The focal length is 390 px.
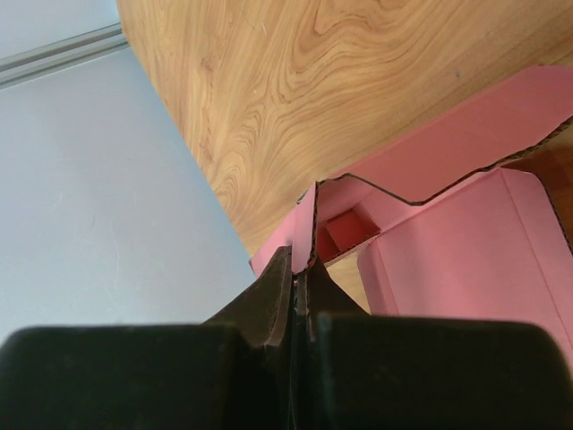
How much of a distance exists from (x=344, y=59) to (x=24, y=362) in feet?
0.621

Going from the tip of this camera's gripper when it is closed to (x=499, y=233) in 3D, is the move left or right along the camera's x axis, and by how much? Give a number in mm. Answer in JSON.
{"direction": "right", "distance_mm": 85}

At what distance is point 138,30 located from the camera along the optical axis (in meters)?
0.539

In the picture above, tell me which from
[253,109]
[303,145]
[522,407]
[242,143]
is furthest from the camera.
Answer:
[242,143]

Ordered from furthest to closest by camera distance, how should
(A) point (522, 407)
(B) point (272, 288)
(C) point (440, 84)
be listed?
(C) point (440, 84)
(B) point (272, 288)
(A) point (522, 407)

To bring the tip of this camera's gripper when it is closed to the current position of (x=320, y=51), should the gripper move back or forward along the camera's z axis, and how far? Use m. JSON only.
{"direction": "forward", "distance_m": 0.055}

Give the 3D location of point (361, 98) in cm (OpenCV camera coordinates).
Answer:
(3.8, -5.9, 19.5)

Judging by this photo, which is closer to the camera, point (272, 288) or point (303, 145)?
point (272, 288)

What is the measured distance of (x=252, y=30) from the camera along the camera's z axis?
0.848ft

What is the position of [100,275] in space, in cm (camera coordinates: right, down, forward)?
(-29.9, 9.8, 62.6)

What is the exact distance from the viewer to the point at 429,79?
15.3 centimetres

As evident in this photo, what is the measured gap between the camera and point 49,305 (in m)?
0.603

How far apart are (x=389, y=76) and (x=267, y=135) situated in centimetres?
16.8

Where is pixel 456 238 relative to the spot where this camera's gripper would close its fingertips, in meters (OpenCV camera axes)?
(0.076, -0.007, 0.015)

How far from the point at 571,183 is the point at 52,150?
0.707 metres

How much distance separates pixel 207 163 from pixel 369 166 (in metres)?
0.492

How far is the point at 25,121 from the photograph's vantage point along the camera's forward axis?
631mm

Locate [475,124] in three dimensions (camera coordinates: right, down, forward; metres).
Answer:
(0.055, -0.026, 0.110)

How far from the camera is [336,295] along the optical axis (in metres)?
0.096

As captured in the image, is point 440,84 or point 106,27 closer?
point 440,84

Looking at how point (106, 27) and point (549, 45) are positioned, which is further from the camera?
point (106, 27)

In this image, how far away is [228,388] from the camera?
0.114 ft

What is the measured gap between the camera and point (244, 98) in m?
0.328

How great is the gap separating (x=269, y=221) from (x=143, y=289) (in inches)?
12.27

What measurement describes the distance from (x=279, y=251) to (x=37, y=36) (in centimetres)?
66.7

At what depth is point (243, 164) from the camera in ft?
1.402

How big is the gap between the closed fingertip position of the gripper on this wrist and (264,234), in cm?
34.1
